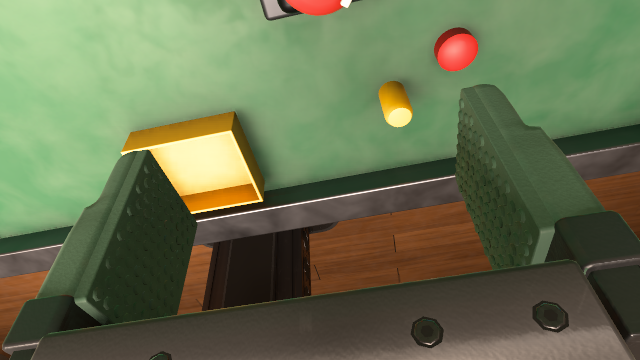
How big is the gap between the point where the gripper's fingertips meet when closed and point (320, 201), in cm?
25.2

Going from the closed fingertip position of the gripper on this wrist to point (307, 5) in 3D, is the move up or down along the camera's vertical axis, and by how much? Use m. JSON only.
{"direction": "up", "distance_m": 0.092}

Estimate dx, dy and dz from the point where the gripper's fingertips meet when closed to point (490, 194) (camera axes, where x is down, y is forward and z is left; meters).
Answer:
(0.009, -0.029, -0.047)

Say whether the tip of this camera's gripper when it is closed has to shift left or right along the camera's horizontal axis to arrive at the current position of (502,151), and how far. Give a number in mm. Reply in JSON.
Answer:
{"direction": "right", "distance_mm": 45}

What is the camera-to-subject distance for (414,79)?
324 millimetres

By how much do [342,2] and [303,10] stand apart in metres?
0.02

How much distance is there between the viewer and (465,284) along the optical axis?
0.06 m

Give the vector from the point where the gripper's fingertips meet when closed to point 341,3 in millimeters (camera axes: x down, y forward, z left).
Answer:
(-92, 87, -15)

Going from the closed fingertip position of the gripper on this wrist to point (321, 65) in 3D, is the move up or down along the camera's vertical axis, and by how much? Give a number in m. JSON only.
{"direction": "up", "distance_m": 0.085}

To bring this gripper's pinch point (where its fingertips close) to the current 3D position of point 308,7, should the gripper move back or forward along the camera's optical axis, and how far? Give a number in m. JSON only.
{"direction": "forward", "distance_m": 0.092}

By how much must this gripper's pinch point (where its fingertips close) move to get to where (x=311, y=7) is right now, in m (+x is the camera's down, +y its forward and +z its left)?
(-0.092, 0.091, 0.002)

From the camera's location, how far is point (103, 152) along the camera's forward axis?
361 millimetres

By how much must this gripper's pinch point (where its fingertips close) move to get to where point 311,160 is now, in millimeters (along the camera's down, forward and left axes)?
(-14, 248, 5)

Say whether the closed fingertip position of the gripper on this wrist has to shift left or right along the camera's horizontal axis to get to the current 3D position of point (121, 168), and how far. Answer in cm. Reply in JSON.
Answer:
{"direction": "left", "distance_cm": 5.6}

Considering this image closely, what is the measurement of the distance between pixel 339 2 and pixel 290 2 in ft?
0.09

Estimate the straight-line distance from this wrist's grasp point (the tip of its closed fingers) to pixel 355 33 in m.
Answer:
0.20

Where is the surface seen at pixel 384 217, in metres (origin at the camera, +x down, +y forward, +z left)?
(0.151, 1.595, -0.259)

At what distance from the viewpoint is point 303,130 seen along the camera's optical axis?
354mm

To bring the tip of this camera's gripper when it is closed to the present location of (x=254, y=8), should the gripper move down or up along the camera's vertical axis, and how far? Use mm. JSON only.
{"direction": "up", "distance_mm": 115}
